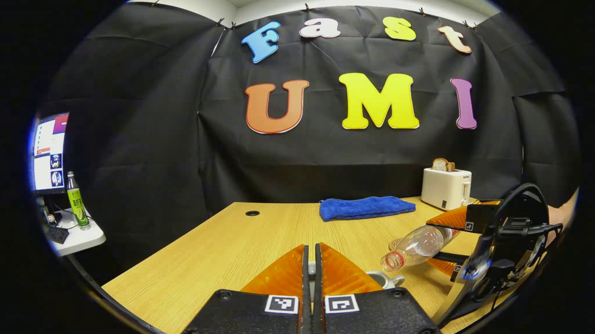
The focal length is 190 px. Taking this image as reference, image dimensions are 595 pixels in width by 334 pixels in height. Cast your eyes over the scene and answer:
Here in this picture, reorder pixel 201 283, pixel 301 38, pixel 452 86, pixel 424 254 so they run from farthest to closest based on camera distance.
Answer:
pixel 301 38 → pixel 452 86 → pixel 201 283 → pixel 424 254

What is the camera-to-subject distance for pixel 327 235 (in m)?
0.453

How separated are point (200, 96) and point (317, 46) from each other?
0.653 metres

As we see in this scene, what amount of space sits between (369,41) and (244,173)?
95.3cm

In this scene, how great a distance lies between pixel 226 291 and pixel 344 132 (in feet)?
2.365

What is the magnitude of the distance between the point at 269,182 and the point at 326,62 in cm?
67.1

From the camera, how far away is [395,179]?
0.682 m

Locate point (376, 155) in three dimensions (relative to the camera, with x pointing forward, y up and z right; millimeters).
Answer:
(688, 54, 316)

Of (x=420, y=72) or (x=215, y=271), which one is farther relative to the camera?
(x=420, y=72)

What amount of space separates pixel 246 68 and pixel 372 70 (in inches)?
24.19

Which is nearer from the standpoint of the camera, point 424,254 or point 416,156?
point 424,254

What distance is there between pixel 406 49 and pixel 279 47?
64.5cm

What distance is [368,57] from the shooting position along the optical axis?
666 millimetres

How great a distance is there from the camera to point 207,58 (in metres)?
0.788

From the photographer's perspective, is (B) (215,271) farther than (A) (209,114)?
No

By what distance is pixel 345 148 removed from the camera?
713 millimetres

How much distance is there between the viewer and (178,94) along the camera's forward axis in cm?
69.4

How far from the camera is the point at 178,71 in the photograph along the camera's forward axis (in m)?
0.662

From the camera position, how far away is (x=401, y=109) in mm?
650

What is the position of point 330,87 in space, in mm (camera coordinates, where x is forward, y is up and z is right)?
(712, 388, 135)

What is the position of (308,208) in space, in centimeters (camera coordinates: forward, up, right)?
(68.9, -18.1, 4.2)

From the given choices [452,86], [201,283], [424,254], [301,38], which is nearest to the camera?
[424,254]

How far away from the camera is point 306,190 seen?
2.492 ft
